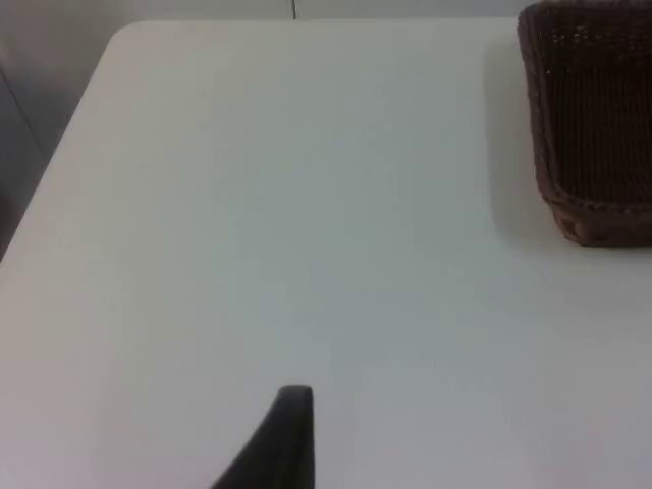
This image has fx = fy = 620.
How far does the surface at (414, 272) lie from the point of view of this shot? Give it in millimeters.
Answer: About 502 mm.
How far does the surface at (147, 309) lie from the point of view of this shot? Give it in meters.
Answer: I'd estimate 0.490 m.
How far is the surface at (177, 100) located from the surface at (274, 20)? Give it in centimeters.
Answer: About 18.0 cm, straight-line.
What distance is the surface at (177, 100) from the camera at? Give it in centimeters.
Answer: 66.4 cm, roughly.
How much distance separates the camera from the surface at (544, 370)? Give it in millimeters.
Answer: Approximately 441 mm.
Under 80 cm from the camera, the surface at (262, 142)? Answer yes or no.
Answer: Yes
